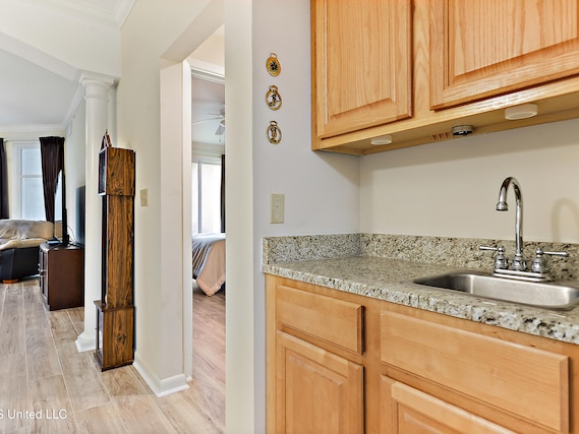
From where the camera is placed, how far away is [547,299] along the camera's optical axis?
3.39 ft

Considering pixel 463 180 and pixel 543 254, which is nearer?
pixel 543 254

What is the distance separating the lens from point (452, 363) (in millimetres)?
827

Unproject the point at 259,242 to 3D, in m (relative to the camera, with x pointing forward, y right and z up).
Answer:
(1.42, -0.12, -0.10)

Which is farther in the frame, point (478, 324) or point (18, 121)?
point (18, 121)

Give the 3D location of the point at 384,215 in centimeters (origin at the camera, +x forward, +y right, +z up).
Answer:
(166, 45, 0)

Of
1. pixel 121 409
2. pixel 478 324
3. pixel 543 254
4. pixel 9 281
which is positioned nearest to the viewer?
pixel 478 324

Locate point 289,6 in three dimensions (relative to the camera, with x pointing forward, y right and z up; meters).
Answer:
(1.51, 0.00, 0.89)

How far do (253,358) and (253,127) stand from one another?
2.97 ft

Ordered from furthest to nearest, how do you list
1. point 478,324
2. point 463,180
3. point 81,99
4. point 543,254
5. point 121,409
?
point 81,99, point 121,409, point 463,180, point 543,254, point 478,324

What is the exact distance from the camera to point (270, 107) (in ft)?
4.76

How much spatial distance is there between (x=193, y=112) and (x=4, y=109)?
3011 millimetres

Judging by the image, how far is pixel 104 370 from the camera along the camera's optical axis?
102 inches

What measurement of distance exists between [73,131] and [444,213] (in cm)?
616

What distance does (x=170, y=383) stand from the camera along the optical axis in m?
2.29

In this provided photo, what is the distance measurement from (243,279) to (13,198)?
7600 mm

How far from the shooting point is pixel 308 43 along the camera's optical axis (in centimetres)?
157

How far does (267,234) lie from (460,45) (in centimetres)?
92

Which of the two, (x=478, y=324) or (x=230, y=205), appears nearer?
(x=478, y=324)

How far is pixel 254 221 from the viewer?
1399mm

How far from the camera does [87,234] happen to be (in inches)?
127

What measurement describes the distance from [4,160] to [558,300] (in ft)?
28.1

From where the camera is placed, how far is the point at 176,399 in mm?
2201
